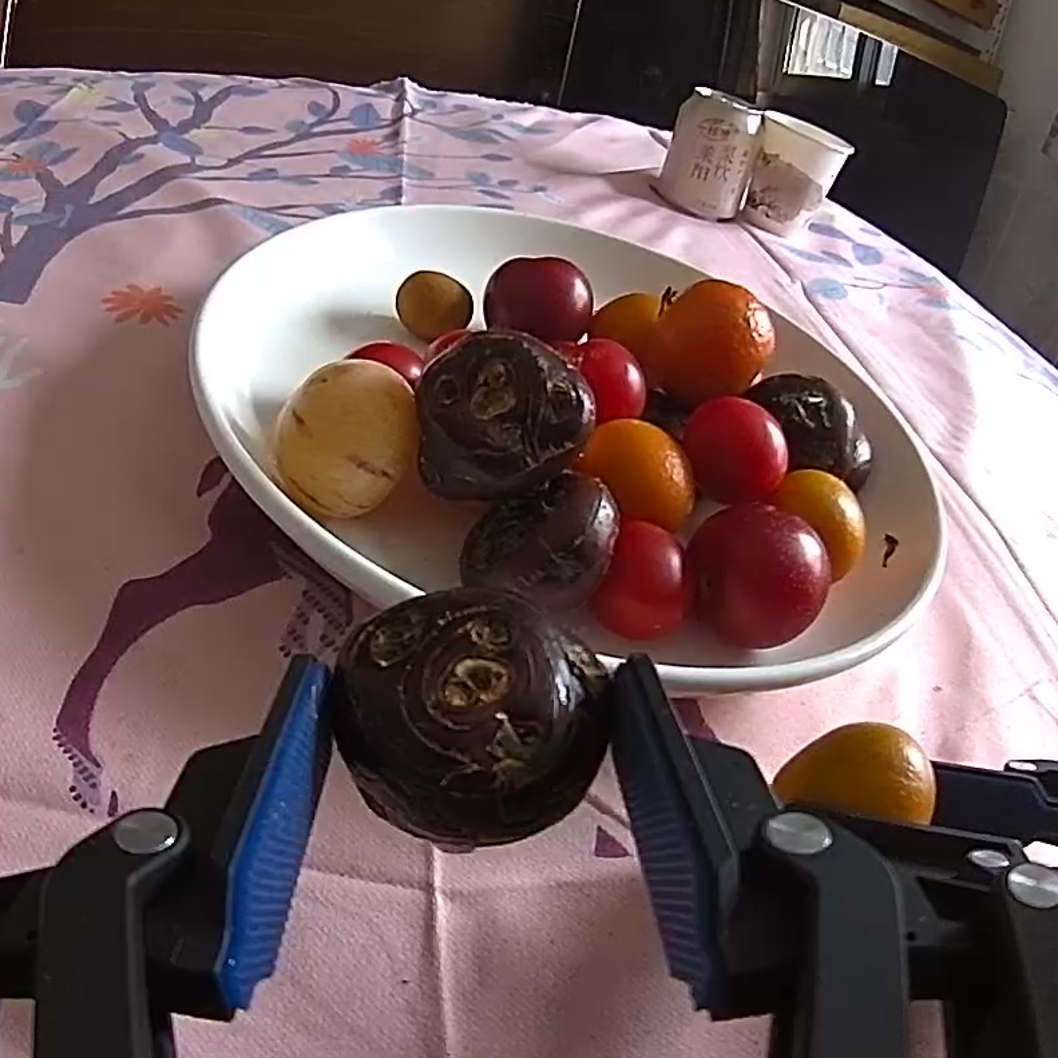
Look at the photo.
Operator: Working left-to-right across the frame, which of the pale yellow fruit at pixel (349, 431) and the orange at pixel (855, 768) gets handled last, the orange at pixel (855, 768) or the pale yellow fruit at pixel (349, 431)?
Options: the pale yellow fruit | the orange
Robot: the orange
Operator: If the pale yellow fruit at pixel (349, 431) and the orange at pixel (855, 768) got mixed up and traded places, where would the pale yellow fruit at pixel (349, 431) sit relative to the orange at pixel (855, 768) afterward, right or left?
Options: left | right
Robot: right
